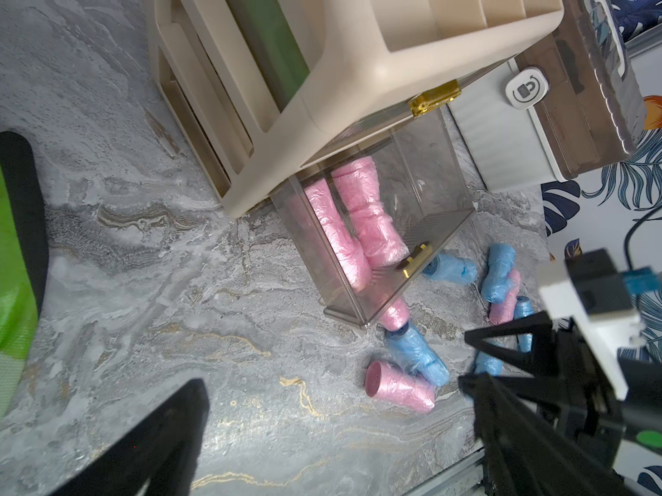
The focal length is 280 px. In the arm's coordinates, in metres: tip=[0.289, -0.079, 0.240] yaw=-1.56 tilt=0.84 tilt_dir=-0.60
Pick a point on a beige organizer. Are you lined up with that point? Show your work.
Beige organizer: at (234, 53)
Spot straight below the gripper: (222, 326)
Gap right in the picture ≈ -0.034 m (measured in the arm's xy plane; from this camera angle, the point appears right of the landing spot)
Gap up in the picture ≈ 0.152 m
Picture right, in the arm's axes = (cos(yaw), sin(yaw)) = (cos(-1.56), sin(-1.56)) = (0.011, -1.000)
Picture up, in the arm's axes = (-sin(yaw), cos(yaw)) = (1.000, 0.011)
Move = gap right × picture right + gap up × picture up = -0.034 × (0.011, -1.000) + 0.152 × (1.000, 0.011) = (0.152, 0.036) m
Goal = tip + move = (0.289, -0.079) + (0.152, 0.036) = (0.441, -0.043) m
Length of the move = √(0.152² + 0.036²) = 0.156 m
Lined up (within 0.02 m)? 0.156 ≥ 0.02, so no
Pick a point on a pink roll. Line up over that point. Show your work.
Pink roll: at (392, 386)
Spot straight below the gripper: (222, 326)
Gap right in the picture ≈ 0.201 m
Gap up in the picture ≈ -0.078 m
Picture right, in the arm's axes = (cos(yaw), sin(yaw)) = (cos(-1.56), sin(-1.56)) = (0.011, -1.000)
Picture up, in the arm's axes = (-sin(yaw), cos(yaw)) = (1.000, 0.011)
Move = gap right × picture right + gap up × picture up = 0.201 × (0.011, -1.000) + (-0.078) × (1.000, 0.011) = (-0.076, -0.202) m
Goal = tip + move = (0.289, -0.079) + (-0.076, -0.202) = (0.213, -0.281) m
Length of the move = √((-0.076)² + (-0.202)²) = 0.216 m
Lined up to begin with (within 0.02 m)? 0.216 ≥ 0.02, so no
